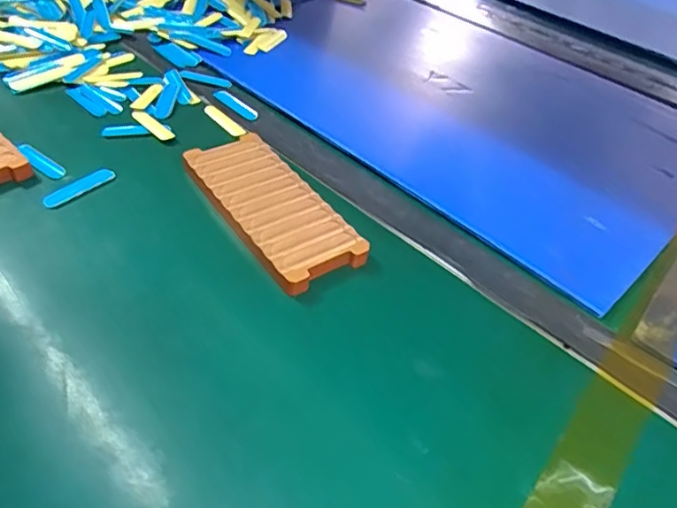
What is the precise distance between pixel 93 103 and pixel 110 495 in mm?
442

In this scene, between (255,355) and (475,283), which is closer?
(255,355)

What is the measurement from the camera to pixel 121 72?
598 millimetres

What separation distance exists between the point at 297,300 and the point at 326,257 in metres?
0.039

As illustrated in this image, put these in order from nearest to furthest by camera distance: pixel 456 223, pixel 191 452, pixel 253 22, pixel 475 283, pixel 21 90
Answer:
pixel 191 452 < pixel 475 283 < pixel 456 223 < pixel 21 90 < pixel 253 22

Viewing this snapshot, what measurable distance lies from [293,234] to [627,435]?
0.242 m

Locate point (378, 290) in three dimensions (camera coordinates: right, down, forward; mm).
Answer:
(28, 27, 397)

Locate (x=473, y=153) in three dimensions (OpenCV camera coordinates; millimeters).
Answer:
(132, -99, 551)

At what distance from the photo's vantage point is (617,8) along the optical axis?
4.323 feet

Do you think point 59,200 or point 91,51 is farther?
point 91,51

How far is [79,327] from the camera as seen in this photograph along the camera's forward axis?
34.2 centimetres

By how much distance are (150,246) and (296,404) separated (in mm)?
177

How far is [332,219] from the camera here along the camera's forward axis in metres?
0.426

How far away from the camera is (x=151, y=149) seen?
510 mm

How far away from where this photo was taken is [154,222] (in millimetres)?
440

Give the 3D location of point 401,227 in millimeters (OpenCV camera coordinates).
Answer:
(50, -21, 447)

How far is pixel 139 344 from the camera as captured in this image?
338 millimetres

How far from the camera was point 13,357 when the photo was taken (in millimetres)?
322

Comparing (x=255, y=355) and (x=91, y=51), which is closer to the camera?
(x=255, y=355)

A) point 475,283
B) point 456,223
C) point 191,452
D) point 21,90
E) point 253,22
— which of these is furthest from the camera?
point 253,22

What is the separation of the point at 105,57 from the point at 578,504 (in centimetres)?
62.9

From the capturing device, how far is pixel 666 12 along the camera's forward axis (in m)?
1.325

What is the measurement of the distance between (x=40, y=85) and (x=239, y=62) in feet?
0.747
